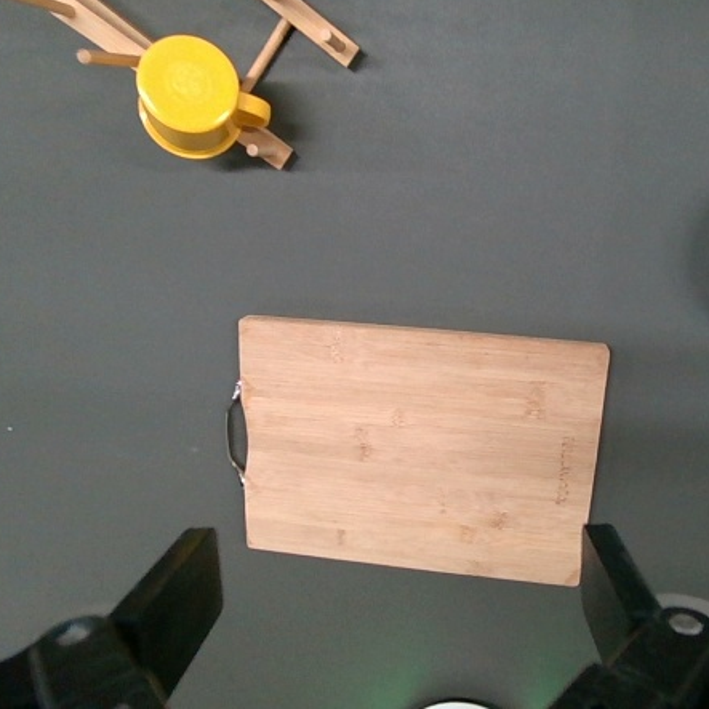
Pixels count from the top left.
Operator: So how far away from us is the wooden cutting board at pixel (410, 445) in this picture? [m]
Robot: 0.571 m.
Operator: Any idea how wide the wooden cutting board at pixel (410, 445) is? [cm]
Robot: 32.3 cm.
